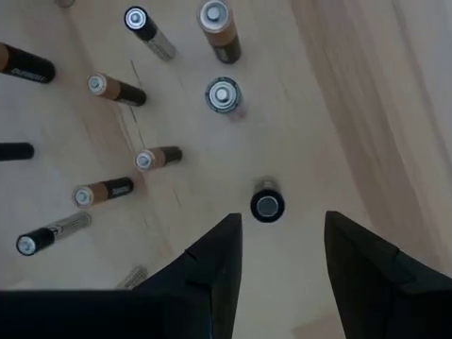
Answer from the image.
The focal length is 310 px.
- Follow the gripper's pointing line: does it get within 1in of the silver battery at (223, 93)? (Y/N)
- N
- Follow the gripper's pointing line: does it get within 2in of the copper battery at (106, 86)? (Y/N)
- N
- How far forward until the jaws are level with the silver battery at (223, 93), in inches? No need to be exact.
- Around 1in
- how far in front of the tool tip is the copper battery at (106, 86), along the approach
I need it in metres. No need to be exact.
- Around 0.04m
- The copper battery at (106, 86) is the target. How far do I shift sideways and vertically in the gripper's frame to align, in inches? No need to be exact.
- Left: 3in, up: 2in
